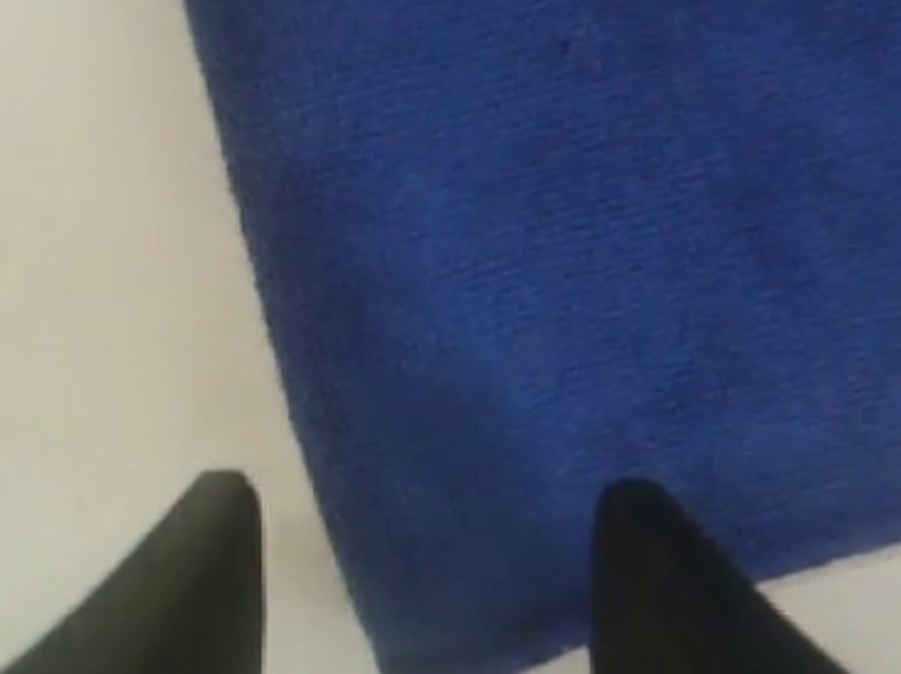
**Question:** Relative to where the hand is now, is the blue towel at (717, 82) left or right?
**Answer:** Right, as far as I can tell.

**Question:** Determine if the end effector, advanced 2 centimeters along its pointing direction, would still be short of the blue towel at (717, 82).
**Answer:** yes

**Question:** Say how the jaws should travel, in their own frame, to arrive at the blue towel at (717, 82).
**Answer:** It's 3.3 centimeters to the right, 4.1 centimeters up and 3.1 centimeters forward.

